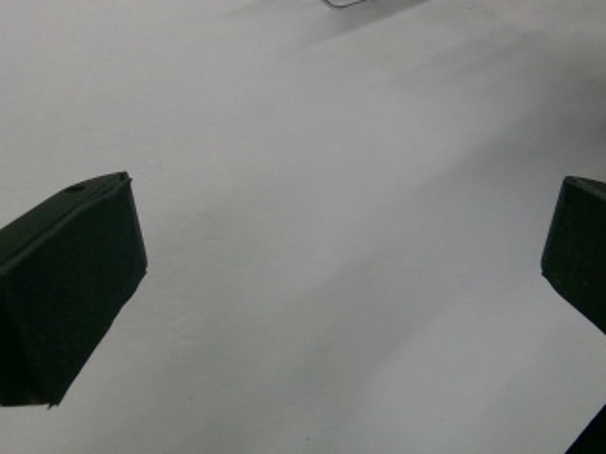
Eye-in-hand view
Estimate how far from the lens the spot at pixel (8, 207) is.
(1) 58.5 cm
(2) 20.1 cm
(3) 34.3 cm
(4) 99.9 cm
(2)
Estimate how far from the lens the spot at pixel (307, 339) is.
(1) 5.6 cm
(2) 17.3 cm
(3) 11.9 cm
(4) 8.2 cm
(2)
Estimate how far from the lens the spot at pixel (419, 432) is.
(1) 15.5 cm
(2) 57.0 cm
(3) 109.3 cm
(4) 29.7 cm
(1)
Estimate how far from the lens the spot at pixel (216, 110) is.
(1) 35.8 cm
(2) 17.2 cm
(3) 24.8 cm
(3)
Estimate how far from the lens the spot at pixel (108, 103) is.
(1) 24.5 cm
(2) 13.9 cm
(1)
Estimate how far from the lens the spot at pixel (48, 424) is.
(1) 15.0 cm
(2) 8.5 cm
(1)
